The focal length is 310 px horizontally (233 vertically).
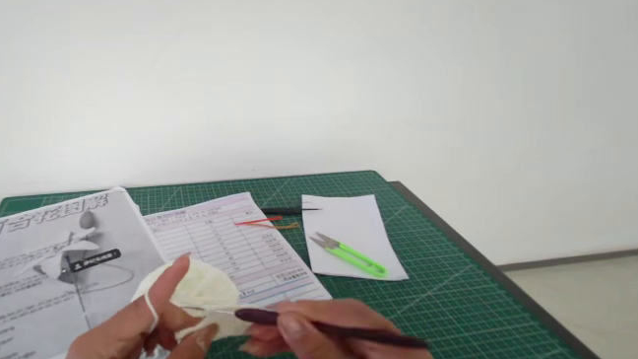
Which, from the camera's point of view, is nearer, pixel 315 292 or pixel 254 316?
pixel 254 316

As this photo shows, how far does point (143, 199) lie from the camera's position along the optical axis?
16.00 inches

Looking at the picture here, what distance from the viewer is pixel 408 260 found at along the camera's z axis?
17.41 inches

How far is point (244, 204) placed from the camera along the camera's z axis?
44.8cm

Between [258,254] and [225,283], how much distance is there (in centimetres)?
8.9

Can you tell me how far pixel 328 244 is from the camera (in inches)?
16.75

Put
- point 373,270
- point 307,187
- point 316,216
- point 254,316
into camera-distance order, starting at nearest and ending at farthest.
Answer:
1. point 254,316
2. point 373,270
3. point 316,216
4. point 307,187

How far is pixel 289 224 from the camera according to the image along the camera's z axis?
0.441 metres

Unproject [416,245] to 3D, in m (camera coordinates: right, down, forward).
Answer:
(0.115, 0.110, 0.471)

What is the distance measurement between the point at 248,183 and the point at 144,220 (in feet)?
0.605

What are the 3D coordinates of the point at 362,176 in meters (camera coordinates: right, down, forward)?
(0.067, -0.006, 0.583)

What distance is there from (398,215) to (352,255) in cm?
13.1

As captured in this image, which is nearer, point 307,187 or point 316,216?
point 316,216

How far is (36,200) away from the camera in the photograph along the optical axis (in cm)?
34.5

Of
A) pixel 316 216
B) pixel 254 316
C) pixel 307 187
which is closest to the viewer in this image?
pixel 254 316

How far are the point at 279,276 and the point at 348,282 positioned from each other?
0.077 meters

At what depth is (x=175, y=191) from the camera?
0.441 meters

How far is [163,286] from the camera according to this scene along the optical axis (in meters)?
0.172

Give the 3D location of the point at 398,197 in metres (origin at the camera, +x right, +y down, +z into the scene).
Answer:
(0.113, 0.035, 0.550)

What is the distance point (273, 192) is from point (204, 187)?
0.107 meters

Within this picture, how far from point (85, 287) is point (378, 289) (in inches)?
12.67

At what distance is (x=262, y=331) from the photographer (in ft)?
0.629
